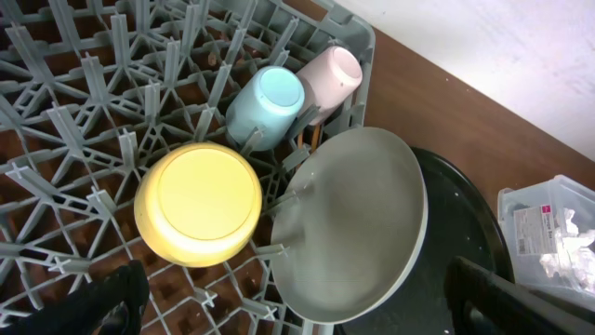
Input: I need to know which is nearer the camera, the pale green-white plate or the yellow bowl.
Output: The yellow bowl.
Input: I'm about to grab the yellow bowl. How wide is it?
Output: Approximately 10.5 cm.
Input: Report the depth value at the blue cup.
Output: Approximately 29.7 cm.
